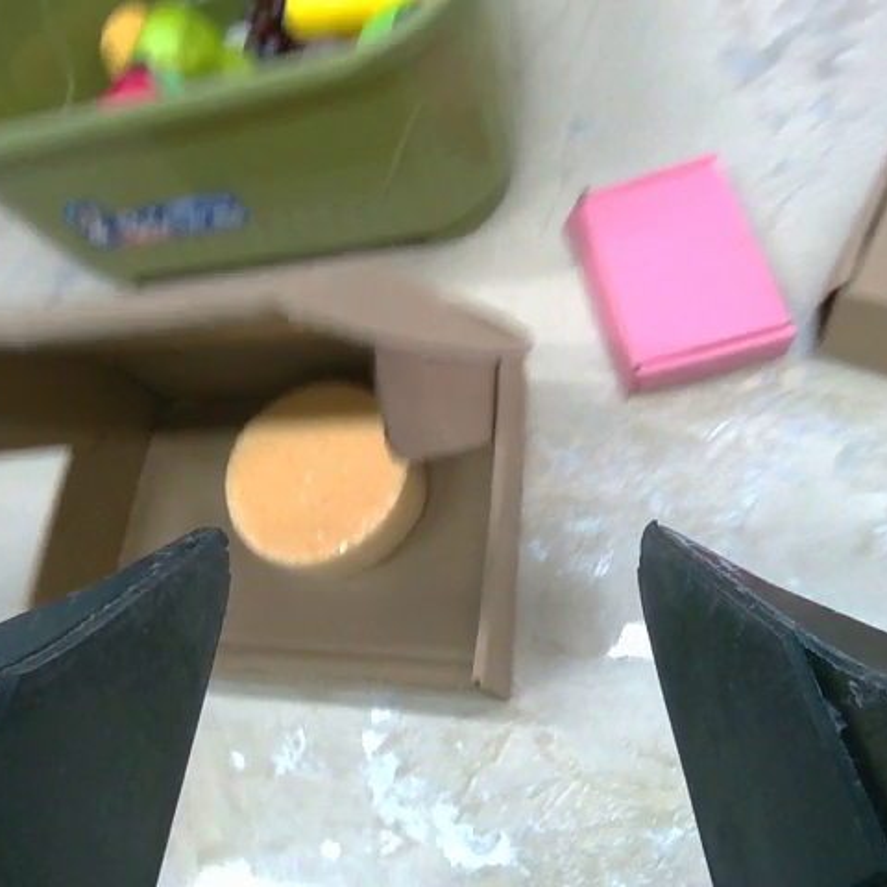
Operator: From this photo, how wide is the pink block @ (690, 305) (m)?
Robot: I'd estimate 0.091 m.
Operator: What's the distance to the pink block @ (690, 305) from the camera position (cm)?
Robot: Around 38.5 cm.
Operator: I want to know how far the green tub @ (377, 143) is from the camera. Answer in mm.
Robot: Roughly 386 mm.
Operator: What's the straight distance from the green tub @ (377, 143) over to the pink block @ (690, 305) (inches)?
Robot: Looks like 7.4 in.
